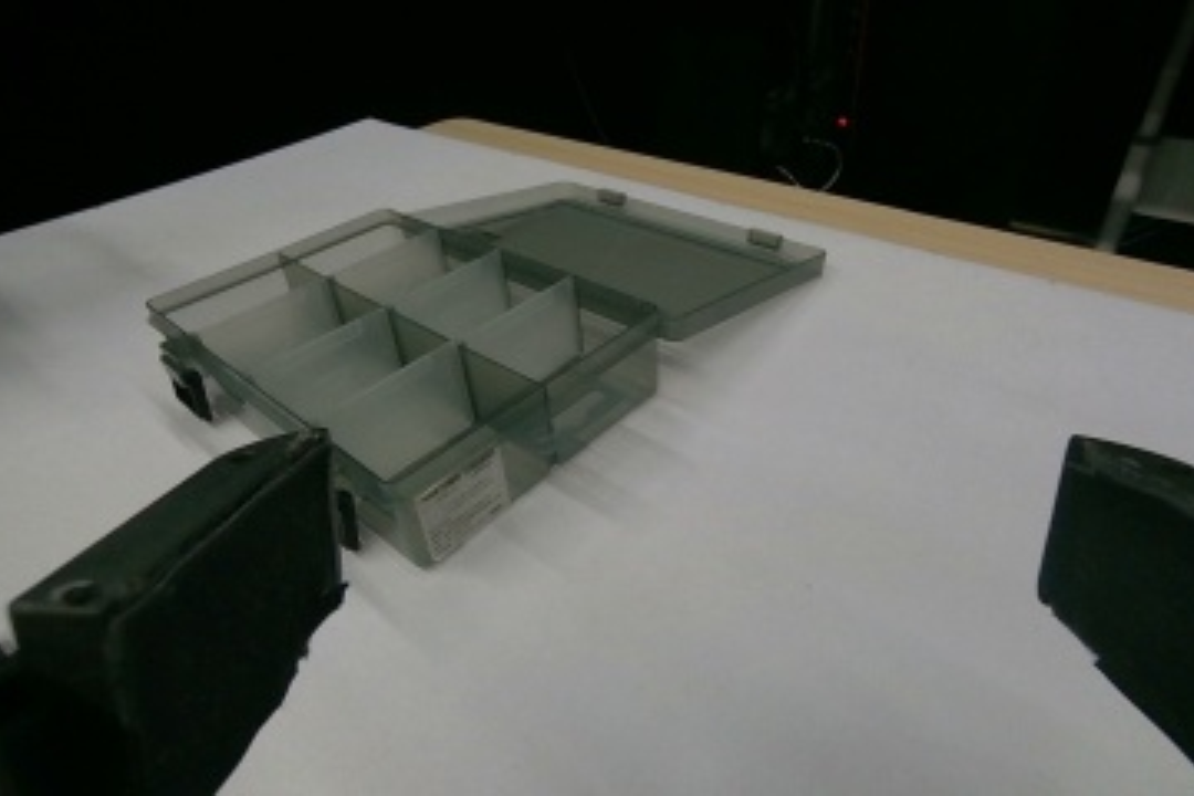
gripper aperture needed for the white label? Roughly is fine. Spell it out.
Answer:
Three centimetres.
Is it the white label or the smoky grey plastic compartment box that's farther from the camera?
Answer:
The smoky grey plastic compartment box.
